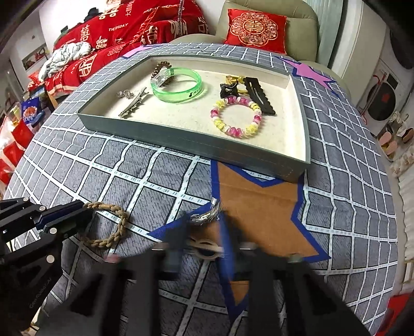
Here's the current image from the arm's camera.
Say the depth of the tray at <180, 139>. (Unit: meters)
Approximately 0.142 m.
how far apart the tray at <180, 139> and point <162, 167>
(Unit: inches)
Close to 1.3 in.
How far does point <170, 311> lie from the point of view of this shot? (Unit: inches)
Roughly 3.5 in.
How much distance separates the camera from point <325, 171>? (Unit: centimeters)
Somewhere near 14.9 cm.
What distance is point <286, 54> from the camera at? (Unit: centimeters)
About 65.7 cm.
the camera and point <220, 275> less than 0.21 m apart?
yes
